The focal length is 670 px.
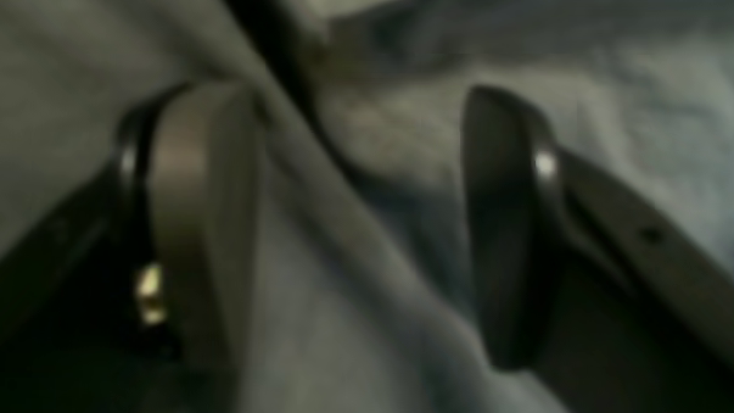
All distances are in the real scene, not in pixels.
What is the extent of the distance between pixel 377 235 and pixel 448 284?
0.018 m

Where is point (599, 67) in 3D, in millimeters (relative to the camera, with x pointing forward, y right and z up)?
(142, 49, 29)

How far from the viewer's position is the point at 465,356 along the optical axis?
12.8 cm

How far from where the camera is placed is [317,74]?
11.1 centimetres

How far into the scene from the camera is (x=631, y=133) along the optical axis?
0.145 metres

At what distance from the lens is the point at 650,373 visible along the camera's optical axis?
0.071 meters

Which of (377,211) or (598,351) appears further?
(377,211)

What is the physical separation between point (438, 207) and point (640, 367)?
0.174ft

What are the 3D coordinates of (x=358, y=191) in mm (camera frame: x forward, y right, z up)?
(117, -2, 3)

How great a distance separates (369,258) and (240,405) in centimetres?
3.3

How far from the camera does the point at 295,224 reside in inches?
4.46

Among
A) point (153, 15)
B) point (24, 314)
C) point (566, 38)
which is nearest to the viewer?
point (24, 314)

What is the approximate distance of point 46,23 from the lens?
0.094 metres

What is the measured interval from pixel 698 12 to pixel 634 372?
111 millimetres

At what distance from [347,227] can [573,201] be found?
4.3 cm

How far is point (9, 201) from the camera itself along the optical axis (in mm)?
95

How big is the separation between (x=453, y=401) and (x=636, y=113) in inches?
2.85

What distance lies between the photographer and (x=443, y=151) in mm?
117

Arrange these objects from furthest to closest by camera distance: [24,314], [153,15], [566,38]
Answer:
[566,38] > [153,15] > [24,314]

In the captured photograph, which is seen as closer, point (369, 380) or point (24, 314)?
point (24, 314)

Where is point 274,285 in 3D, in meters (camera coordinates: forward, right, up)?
(0.113, -0.016, -0.013)

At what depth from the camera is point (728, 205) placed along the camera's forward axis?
0.161 meters
